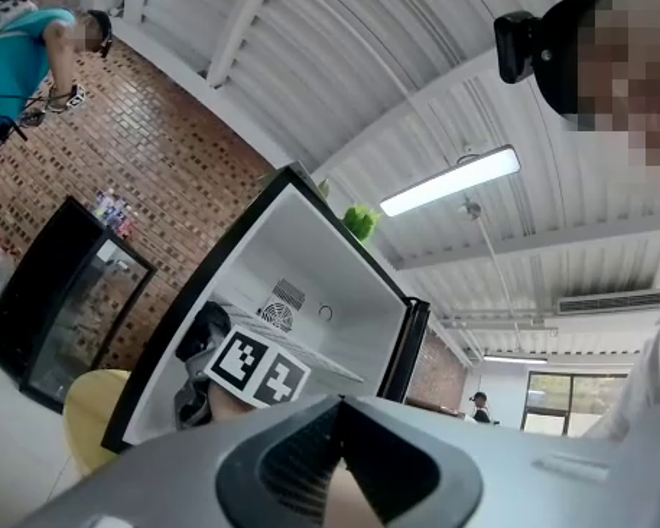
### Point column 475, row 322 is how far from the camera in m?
Depth: 3.10 m.

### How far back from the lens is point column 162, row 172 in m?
Around 1.50 m.

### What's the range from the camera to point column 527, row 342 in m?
Maybe 2.96 m.

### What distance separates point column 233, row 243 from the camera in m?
Looks like 0.27 m.

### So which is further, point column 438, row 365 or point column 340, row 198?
Point column 438, row 365, by depth.

